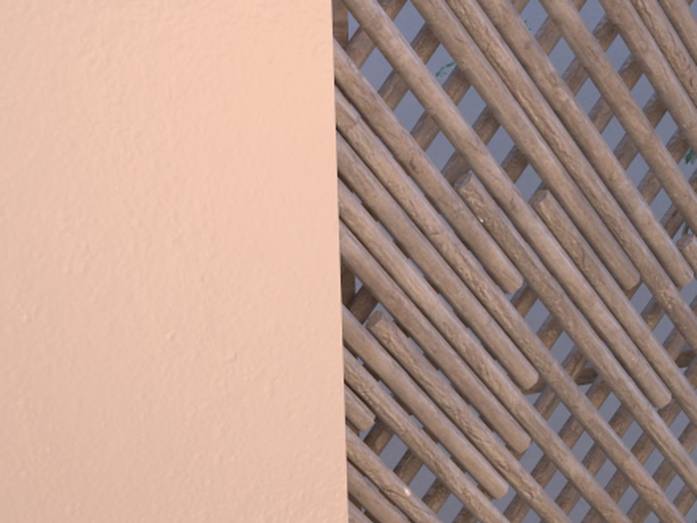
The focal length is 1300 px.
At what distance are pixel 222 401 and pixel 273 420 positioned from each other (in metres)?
0.01

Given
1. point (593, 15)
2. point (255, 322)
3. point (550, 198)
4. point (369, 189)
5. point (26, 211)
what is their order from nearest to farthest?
point (26, 211), point (255, 322), point (369, 189), point (550, 198), point (593, 15)

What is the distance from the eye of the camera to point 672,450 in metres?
2.36

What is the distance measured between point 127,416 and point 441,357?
179 centimetres

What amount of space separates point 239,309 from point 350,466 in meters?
1.71

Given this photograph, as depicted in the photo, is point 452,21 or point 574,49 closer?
point 452,21

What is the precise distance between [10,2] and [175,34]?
3cm

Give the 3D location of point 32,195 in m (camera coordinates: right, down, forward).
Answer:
(-0.07, -0.01, 0.29)

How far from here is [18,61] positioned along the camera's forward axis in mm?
287

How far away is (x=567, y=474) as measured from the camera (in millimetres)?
2237

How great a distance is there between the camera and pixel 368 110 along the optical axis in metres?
1.99

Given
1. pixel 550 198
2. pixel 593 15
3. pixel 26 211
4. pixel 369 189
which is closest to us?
pixel 26 211

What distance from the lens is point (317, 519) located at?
0.32 meters

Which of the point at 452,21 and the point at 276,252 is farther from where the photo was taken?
the point at 452,21

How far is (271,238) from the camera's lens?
0.31 metres

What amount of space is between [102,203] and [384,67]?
345 centimetres

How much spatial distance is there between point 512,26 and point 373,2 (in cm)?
24

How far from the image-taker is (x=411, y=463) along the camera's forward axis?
6.97 ft

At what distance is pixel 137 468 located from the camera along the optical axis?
0.30 meters

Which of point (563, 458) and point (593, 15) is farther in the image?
point (593, 15)

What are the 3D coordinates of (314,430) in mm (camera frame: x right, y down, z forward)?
(-8, 38, 320)

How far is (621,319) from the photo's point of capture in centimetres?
228

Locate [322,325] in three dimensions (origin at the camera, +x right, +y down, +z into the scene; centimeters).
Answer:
(-1, 1, 32)
